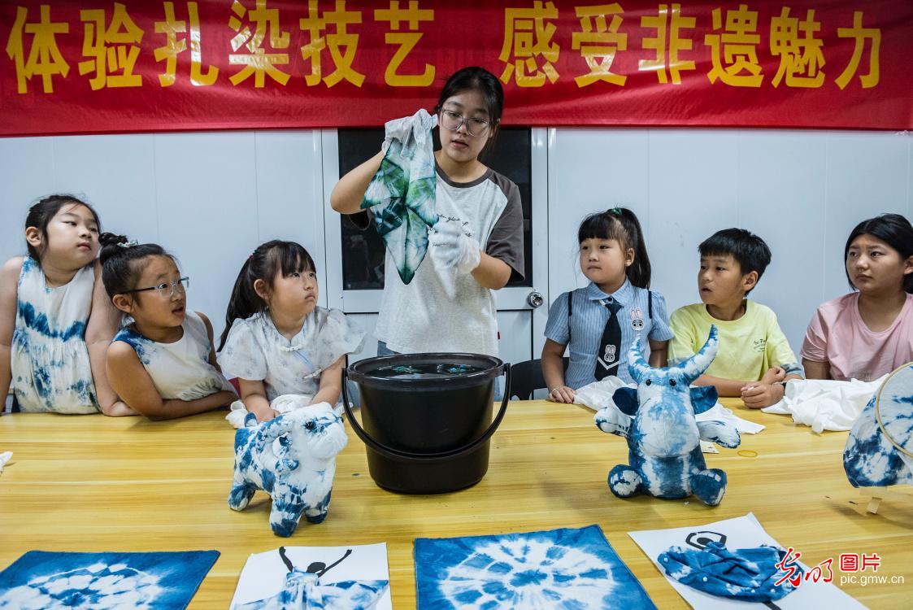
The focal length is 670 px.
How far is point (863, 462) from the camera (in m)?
1.147
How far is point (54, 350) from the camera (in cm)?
189.5
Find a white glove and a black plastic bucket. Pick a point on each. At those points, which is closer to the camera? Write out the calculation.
White glove: pixel (407, 128), depth: about 132.4 cm
Black plastic bucket: pixel (427, 420), depth: about 114.9 cm
Comparison: 114.9 < 132.4
Closer to the camera: black plastic bucket
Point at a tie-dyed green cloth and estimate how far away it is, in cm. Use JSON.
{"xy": [406, 192], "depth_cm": 131.6}
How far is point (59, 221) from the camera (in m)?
1.851
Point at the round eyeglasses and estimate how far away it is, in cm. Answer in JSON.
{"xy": [166, 288], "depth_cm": 174.8}
